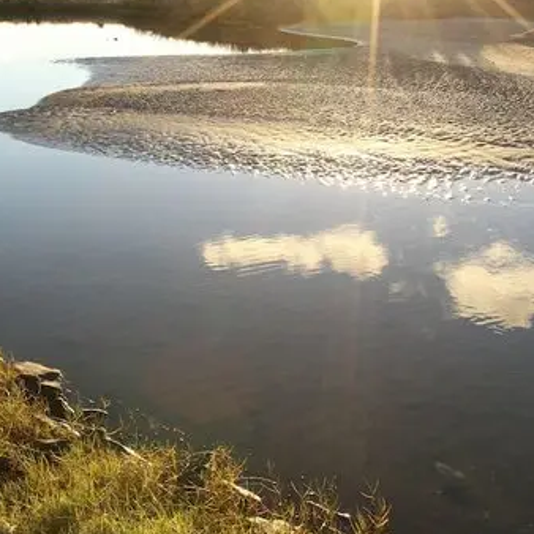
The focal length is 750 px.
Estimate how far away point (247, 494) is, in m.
6.543
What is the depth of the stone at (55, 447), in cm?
694.1
